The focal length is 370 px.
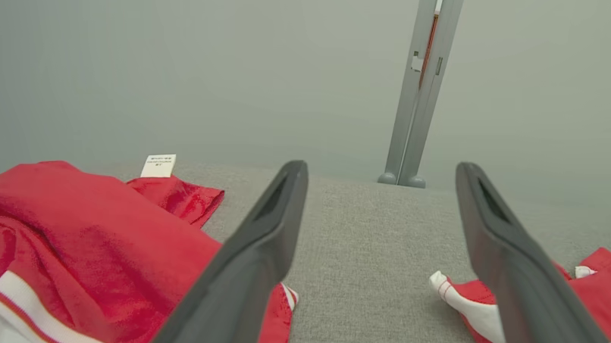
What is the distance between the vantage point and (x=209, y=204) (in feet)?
1.298

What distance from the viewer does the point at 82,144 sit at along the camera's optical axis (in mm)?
833

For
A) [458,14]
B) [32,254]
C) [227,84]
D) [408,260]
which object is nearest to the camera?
[32,254]

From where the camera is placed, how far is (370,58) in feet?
2.274

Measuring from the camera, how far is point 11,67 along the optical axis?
774 mm

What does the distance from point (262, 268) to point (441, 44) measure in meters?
0.696

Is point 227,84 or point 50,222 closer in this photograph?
point 50,222

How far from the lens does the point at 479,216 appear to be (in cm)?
8.1

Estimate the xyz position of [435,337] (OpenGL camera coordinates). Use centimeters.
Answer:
(9.4, -12.1, -26.1)

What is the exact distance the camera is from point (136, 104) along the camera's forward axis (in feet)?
2.564

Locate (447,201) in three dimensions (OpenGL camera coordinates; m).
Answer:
(0.184, -0.039, -0.461)

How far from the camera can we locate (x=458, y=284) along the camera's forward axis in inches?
12.20

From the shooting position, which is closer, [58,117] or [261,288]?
[261,288]

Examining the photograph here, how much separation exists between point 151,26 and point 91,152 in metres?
0.304

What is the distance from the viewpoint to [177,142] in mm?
811

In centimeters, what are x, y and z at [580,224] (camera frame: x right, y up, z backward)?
(35.1, -7.0, -42.6)

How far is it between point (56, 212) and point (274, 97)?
20.84 inches

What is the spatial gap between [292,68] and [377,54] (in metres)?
0.165

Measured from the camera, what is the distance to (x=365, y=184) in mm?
483

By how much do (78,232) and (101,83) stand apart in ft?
2.024

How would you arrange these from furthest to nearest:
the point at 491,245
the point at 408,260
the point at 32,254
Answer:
the point at 408,260 → the point at 32,254 → the point at 491,245

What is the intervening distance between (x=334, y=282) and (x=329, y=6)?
527mm

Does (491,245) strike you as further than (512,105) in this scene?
No
